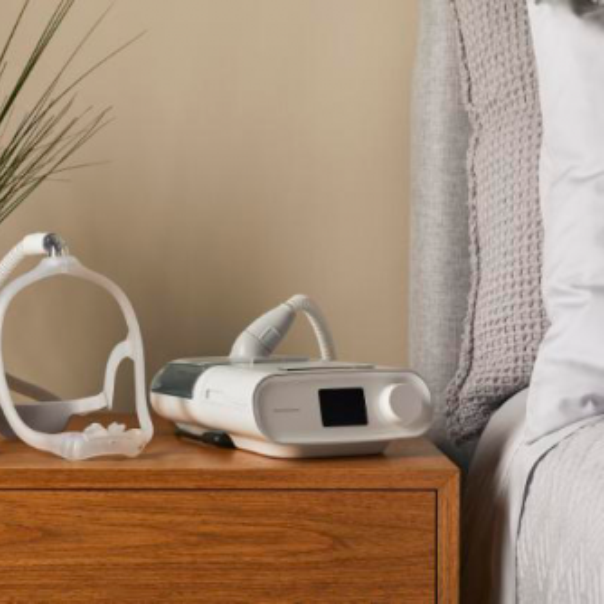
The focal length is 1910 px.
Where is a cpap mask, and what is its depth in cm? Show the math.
Pixel: (51, 407)
Edge pixels: (4, 257), (94, 456)
Apparent size = sqrt((94 - 4)**2 + (456 - 257)**2) = 218 px
Physical size ~ 21.3 cm
Distance = focal length * physical size / apparent size = 1910 * 21.3 / 218 = 186.6 cm
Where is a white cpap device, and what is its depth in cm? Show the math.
Pixel: (292, 396)
Edge pixels: (154, 382), (429, 407)
Apparent size = sqrt((429 - 154)**2 + (407 - 382)**2) = 276 px
Physical size ~ 26.2 cm
Distance = focal length * physical size / apparent size = 1910 * 26.2 / 276 = 181.3 cm
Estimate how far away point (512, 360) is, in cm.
193.2
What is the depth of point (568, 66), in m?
1.831
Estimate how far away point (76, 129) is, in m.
2.262
